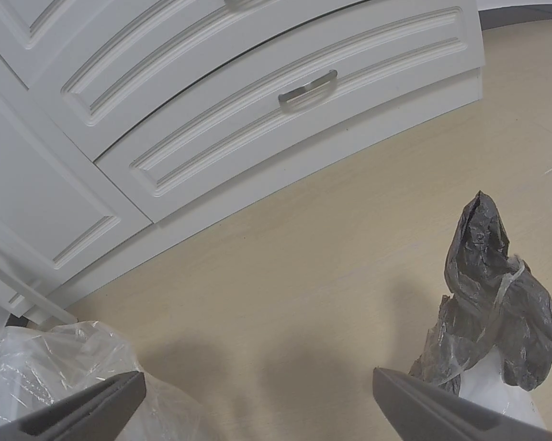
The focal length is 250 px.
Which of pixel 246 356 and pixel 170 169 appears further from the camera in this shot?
pixel 170 169

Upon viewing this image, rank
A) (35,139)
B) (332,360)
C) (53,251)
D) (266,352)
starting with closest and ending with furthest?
(332,360), (266,352), (35,139), (53,251)

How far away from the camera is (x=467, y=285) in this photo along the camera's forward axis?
0.405 ft

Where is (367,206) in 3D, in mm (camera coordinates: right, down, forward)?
(147, -24, 393)

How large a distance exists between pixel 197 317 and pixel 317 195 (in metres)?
0.306

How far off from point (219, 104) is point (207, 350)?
39.3 centimetres

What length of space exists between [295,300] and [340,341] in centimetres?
8.7

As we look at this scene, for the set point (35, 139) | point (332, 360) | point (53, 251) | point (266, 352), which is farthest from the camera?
point (53, 251)

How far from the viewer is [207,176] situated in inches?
18.35

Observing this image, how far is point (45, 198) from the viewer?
1.326 ft

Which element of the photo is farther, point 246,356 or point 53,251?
point 53,251

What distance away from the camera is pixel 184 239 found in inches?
22.05

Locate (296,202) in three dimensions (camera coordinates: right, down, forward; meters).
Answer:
(0.040, -0.034, 0.476)

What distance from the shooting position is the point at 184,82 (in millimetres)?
355

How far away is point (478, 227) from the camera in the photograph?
12.3 cm

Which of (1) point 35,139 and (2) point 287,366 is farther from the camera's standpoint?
(1) point 35,139

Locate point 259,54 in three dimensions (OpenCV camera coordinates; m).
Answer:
(-0.022, -0.261, 0.355)

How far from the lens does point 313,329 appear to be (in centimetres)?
28.6

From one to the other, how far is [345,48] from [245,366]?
50.5 centimetres

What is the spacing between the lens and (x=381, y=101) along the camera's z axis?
0.434m

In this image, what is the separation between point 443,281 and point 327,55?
14.72 inches

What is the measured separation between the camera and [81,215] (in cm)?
45.3

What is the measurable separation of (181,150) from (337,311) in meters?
0.369
